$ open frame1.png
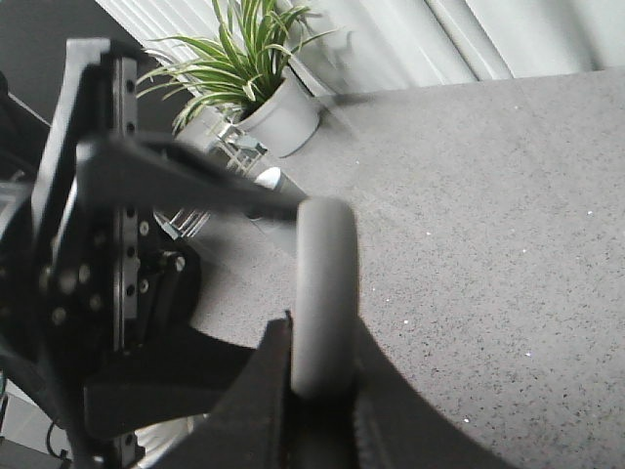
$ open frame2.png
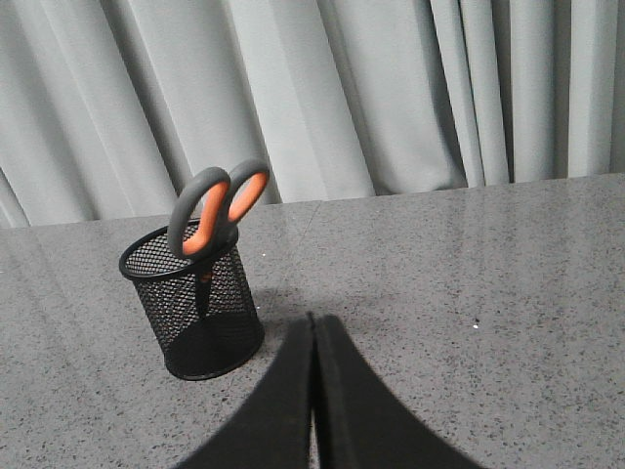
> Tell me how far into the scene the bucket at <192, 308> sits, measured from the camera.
33.0 cm
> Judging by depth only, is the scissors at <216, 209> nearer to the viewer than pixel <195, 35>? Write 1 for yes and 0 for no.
1
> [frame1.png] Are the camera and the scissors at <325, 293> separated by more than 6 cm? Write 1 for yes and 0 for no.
1
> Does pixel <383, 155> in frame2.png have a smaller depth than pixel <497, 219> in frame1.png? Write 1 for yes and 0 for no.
0
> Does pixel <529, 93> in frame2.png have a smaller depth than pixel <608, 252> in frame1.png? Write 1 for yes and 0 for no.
0
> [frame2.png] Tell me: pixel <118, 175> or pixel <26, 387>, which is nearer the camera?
Pixel <26, 387>
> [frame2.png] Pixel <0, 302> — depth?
54.9 cm
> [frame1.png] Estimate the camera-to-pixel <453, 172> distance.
64.1 cm
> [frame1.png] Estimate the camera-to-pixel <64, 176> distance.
16.9 cm
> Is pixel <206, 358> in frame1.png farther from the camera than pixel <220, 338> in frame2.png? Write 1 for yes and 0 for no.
0
